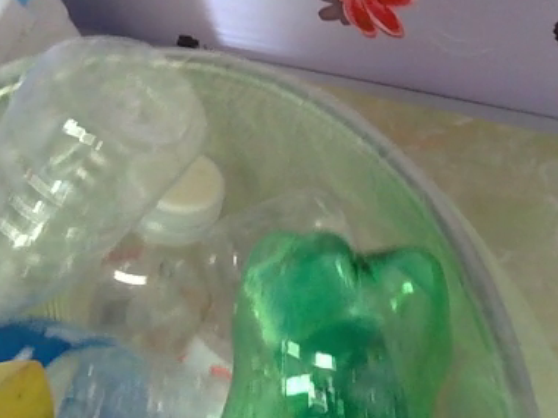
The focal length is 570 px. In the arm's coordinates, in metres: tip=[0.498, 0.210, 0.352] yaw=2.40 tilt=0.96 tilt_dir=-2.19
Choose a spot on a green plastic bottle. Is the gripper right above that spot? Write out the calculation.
Green plastic bottle: at (342, 341)
Spot straight below the gripper: (361, 412)
Offset right in the picture ≈ -0.004 m
Offset up in the picture ≈ 0.016 m
Picture right, in the arm's axes = (cos(yaw), sin(yaw)) = (cos(2.40), sin(2.40)) = (-0.737, 0.675)
Picture up, in the arm's axes = (-sin(yaw), cos(yaw)) = (-0.675, -0.737)
Move = offset right · picture right + offset up · picture up = -0.004 · (-0.737, 0.675) + 0.016 · (-0.675, -0.737) = (-0.008, -0.014) m
Goal = tip + move = (0.498, 0.210) + (-0.008, -0.014) = (0.490, 0.196) m
Length of the move = √((-0.008)² + (-0.014)²) = 0.016 m
Lined up (within 0.02 m)? 0.016 < 0.02, so yes
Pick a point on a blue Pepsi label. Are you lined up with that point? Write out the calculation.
Blue Pepsi label: at (33, 339)
Spot straight below the gripper: (361, 412)
Offset right in the picture ≈ -0.125 m
Offset up in the picture ≈ 0.033 m
Picture right, in the arm's axes = (cos(yaw), sin(yaw)) = (cos(2.40), sin(2.40)) = (-0.737, 0.675)
Picture up, in the arm's axes = (-sin(yaw), cos(yaw)) = (-0.675, -0.737)
Move = offset right · picture right + offset up · picture up = -0.125 · (-0.737, 0.675) + 0.033 · (-0.675, -0.737) = (0.070, -0.109) m
Goal = tip + move = (0.498, 0.210) + (0.070, -0.109) = (0.568, 0.101) m
Length of the move = √(0.070² + (-0.109)²) = 0.130 m
Lined up (within 0.02 m)? 0.130 ≥ 0.02, so no
